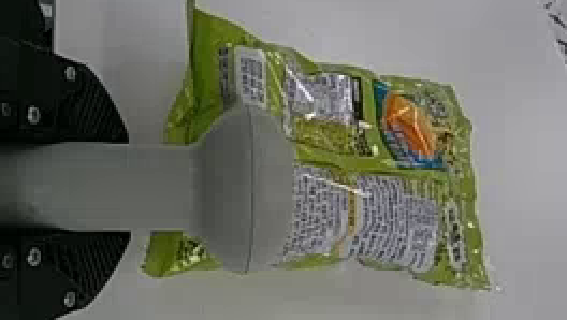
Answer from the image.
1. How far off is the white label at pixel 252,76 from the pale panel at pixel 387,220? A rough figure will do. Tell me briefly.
That's roughly 0.12 meters.
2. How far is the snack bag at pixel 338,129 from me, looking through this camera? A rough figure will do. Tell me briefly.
The snack bag at pixel 338,129 sits about 0.30 meters away.
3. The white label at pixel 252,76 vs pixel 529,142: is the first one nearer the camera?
Yes.
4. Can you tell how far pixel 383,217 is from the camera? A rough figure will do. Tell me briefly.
Maybe 0.27 meters.
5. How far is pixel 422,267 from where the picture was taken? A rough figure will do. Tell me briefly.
Its depth is about 0.30 meters.
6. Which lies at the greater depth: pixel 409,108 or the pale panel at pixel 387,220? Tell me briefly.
Pixel 409,108, it's more distant.
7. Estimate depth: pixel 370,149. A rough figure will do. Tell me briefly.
Depth: 0.31 meters.
